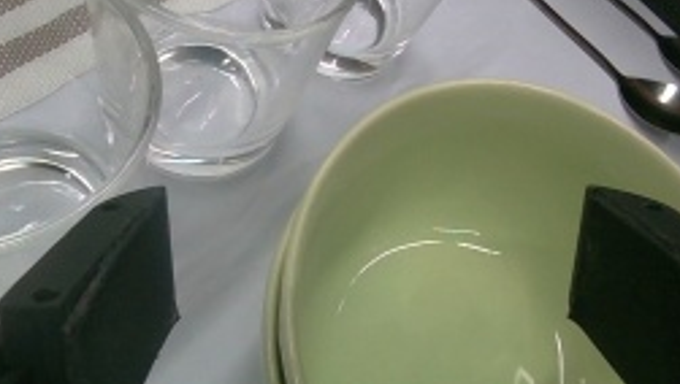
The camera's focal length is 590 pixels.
Is pixel (372, 258) less than 9.8 cm out from the lens? (yes/no) -> No
Tell me how far into the scene pixel (245, 282) sits, measured from the camera. Use cm. -> 19.6 cm
What depth does the camera see pixel (28, 96) at? Use cm. -> 19.7 cm
depth from camera for pixel (407, 106)
Use cm. -> 13.9 cm
For pixel (101, 22) and pixel (209, 290), whose distance to the camera is larger? -> Pixel (209, 290)
